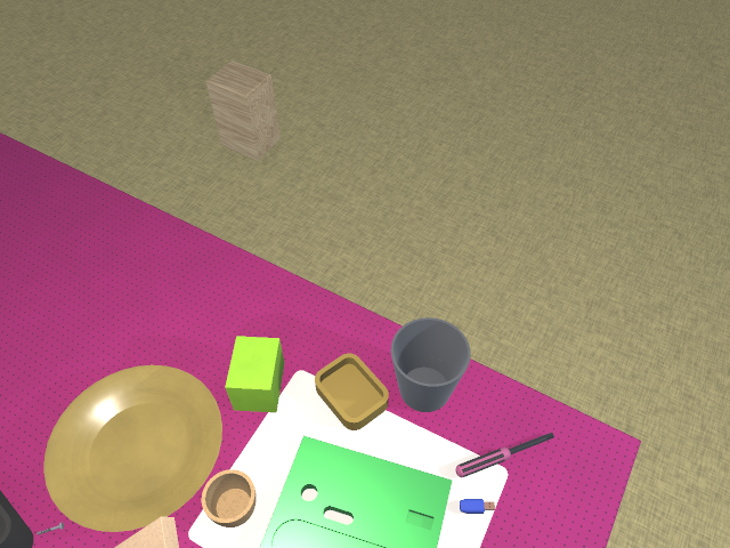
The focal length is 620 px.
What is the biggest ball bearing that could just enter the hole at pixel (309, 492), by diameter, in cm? 1.9
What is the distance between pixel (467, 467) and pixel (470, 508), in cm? 4.5
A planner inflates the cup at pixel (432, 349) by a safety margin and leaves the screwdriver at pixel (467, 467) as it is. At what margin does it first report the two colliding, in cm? 7.2
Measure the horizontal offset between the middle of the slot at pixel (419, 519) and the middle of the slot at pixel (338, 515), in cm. 8.9
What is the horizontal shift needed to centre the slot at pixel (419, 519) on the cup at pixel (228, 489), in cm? 20.7
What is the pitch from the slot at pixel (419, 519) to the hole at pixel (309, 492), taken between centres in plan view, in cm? 12.6
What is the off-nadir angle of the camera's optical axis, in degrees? 38
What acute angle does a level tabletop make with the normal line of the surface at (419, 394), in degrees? 8
